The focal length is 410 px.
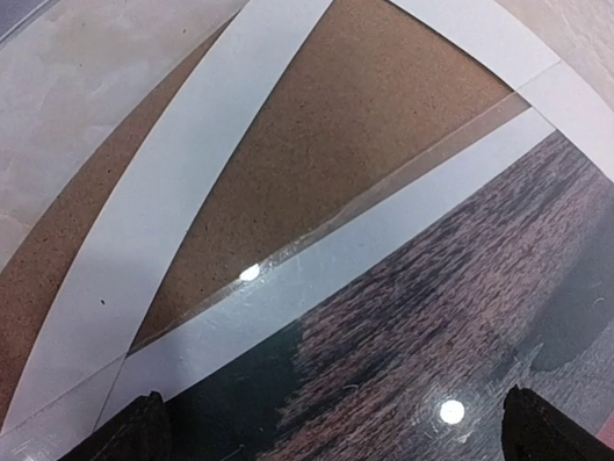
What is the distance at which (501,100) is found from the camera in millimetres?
161

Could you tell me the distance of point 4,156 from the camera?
0.333ft

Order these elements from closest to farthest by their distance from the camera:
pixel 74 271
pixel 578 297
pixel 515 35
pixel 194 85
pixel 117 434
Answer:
pixel 117 434 < pixel 74 271 < pixel 194 85 < pixel 578 297 < pixel 515 35

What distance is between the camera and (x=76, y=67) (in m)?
0.114

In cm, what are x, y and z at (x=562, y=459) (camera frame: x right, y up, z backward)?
(5.0, -4.6, -6.2)

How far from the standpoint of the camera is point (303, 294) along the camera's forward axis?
117mm

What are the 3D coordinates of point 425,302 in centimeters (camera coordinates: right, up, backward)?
(3.8, -2.4, -12.9)

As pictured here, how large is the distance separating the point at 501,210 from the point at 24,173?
167 mm

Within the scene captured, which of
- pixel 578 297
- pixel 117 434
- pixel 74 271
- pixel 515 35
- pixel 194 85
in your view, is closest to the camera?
pixel 117 434

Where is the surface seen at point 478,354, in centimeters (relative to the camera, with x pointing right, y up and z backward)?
(6.0, -4.4, -13.1)

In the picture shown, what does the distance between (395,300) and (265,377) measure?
47 millimetres

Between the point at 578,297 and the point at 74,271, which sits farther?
the point at 578,297

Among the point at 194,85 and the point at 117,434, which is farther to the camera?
the point at 194,85

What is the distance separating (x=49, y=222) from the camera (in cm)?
10.1

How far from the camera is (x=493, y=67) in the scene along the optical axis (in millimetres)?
165

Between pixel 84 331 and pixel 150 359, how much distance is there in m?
0.019

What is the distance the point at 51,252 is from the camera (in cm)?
10.0

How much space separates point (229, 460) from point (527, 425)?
79 mm

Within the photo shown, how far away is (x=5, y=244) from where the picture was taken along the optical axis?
0.096 metres

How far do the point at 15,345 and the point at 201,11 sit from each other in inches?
4.94

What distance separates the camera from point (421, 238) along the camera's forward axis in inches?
5.23

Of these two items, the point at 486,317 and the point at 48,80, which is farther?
the point at 486,317

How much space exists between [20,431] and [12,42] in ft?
0.408
